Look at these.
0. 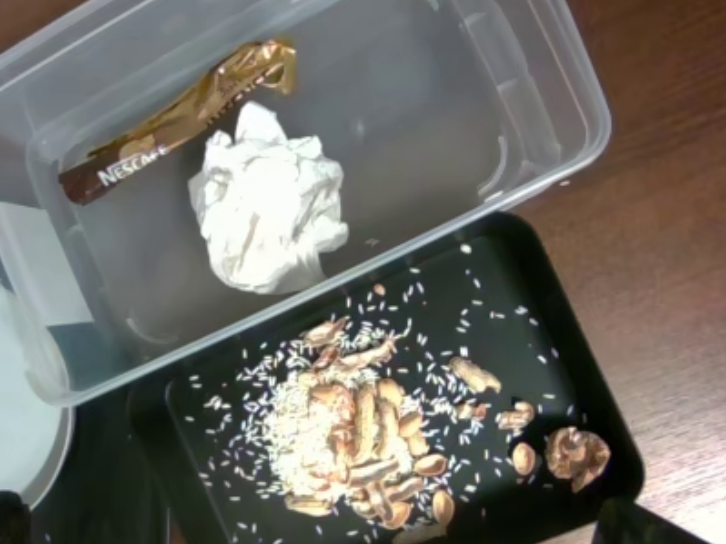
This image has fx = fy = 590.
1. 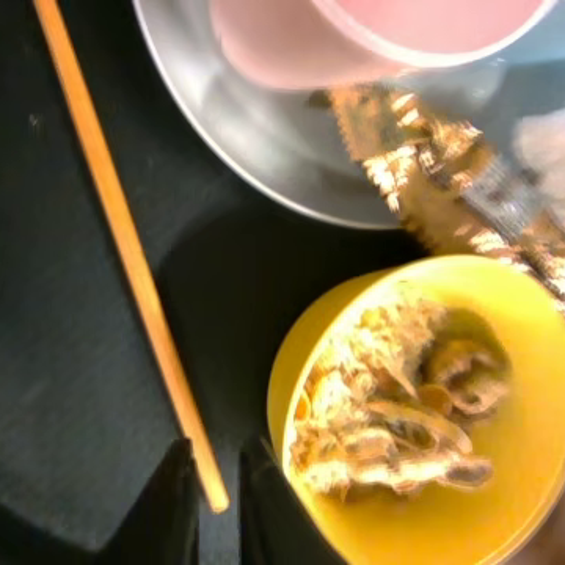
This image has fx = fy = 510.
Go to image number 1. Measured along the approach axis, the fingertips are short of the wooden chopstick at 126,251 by 0.098 metres.
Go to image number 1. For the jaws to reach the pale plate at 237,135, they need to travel 0.006 metres right, 0.041 metres up and 0.105 metres forward.
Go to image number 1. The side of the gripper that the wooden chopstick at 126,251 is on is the left.
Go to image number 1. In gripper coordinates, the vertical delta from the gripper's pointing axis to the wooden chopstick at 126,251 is 0.002 metres up.
